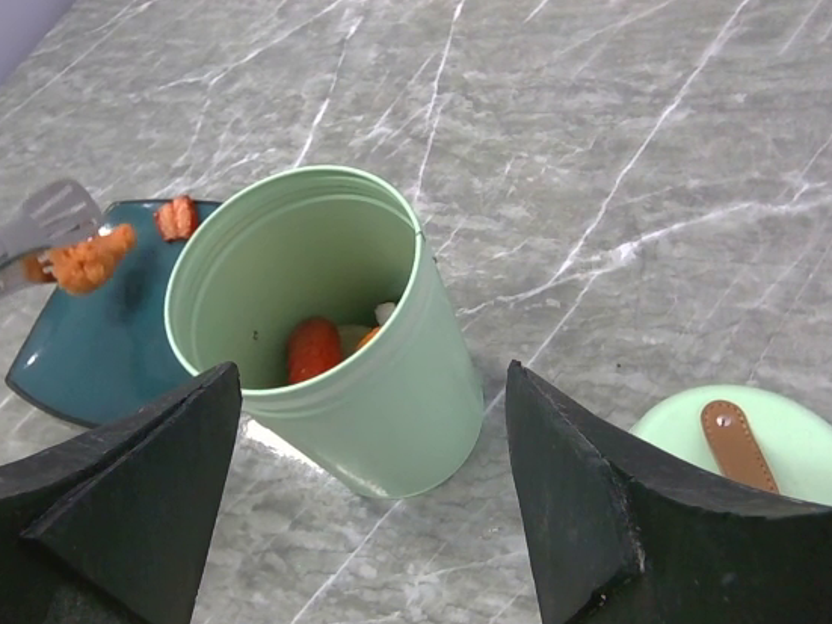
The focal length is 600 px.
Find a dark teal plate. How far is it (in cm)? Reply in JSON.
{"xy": [95, 360], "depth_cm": 42.4}
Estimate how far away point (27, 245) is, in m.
0.362
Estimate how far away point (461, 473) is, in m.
0.326
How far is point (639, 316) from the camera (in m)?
0.342
